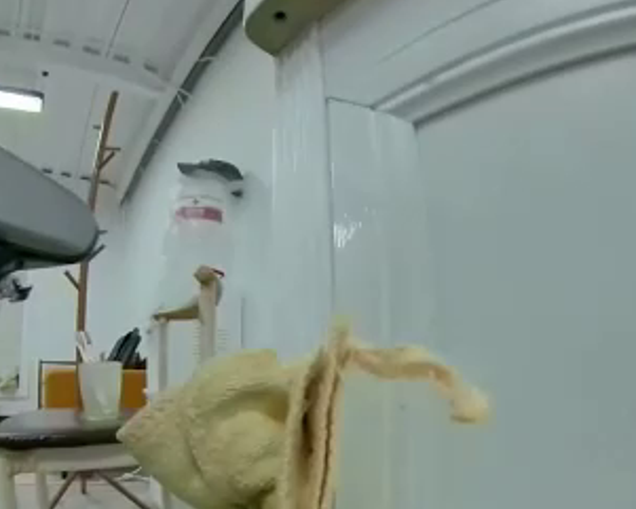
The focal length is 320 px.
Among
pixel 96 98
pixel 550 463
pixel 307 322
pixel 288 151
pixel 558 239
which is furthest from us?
pixel 96 98

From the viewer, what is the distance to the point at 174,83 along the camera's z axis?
8.170 ft

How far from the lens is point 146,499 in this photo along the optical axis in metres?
0.865

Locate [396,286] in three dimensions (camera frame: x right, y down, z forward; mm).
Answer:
(34, 13, 137)

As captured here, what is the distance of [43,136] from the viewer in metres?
2.867

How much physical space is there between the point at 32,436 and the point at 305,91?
48.5cm

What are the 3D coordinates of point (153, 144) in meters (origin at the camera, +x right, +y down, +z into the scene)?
(-1.621, -1.192, 3.121)

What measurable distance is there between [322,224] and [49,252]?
0.437 ft

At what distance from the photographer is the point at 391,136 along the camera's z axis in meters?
0.161

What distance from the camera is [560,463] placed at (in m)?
0.074

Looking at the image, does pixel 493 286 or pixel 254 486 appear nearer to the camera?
pixel 254 486

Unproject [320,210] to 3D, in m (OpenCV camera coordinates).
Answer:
(0.001, -0.024, 0.182)

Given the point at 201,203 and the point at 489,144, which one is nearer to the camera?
the point at 489,144

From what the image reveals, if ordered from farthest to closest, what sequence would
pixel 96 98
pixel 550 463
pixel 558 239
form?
1. pixel 96 98
2. pixel 558 239
3. pixel 550 463

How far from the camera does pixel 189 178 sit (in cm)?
125.2

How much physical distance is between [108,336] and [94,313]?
0.319m

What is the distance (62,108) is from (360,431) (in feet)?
12.620

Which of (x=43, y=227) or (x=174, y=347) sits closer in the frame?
(x=43, y=227)

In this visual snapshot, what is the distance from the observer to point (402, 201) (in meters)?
0.147

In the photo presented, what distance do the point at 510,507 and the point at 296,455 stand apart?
79mm

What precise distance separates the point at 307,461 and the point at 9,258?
151 mm

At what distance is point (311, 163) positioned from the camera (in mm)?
198

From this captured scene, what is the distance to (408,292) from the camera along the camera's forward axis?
0.435ft
